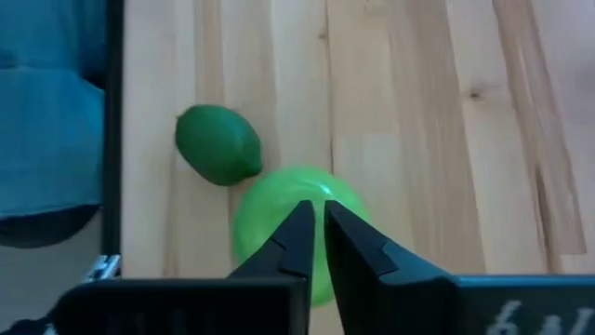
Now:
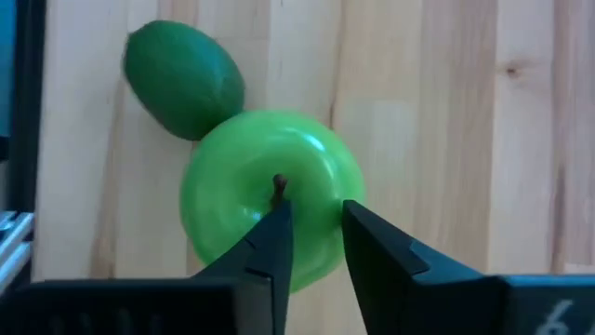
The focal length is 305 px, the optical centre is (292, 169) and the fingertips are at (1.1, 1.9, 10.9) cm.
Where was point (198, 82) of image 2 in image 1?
[226, 144]
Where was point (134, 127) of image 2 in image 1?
[184, 181]
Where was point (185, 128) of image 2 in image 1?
[220, 178]
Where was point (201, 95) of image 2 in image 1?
[229, 153]
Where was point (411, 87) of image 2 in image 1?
[392, 121]
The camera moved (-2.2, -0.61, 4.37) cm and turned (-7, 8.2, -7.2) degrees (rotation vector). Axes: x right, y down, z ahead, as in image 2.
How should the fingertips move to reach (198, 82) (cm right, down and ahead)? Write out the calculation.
Match in image 1: (226, 144)
Lens distortion: small
Without the rotation = (226, 144) rotated by (7, -8.2, 7.2) degrees = (183, 93)
Parallax in x = 183 - 198 = -15 px
Pixels from centre = 183 - 292 = -109 px
Depth = (focal length * move right - pixels from centre * move ahead) / parallax = (305 * (-2.2) - (-109) * 4.37) / (-15) = (-671 - (-476.33)) / (-15) = -194.67 / (-15) = 13.0 cm
Right of the camera = (x - centre x) * depth / focal length = (198 - 292) * 13.0 / 305 = -4.0 cm
Down from the camera = (y - centre y) * depth / focal length = (82 - 169) * 13.0 / 305 = -3.7 cm
Offset = (right, down, depth) - fingertips = (-4.0, -3.7, 13.0) - (1.1, 1.9, 10.9) = (-5.1, -5.6, 2.1) cm
If I closed now, would that point be between the fingertips? no
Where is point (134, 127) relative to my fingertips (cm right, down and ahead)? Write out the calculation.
Match in image 1: (184, 181)
Lens distortion: small
Without the rotation = (184, 181) rotated by (7, -8.2, 7.2) degrees = (133, 126)
Parallax in x = 133 - 134 = -1 px, too small to triangulate
Estimated depth ≈ 17.4 cm
Right of the camera = (x - centre x) * depth / focal length = (134 - 292) * 17.4 / 305 = -9.0 cm
Down from the camera = (y - centre y) * depth / focal length = (127 - 169) * 17.4 / 305 = -2.4 cm
Offset = (right, down, depth) - fingertips = (-9.0, -2.4, 17.4) - (1.1, 1.9, 10.9) = (-10.1, -4.3, 6.5) cm
If I closed now, would that point be between the fingertips? no
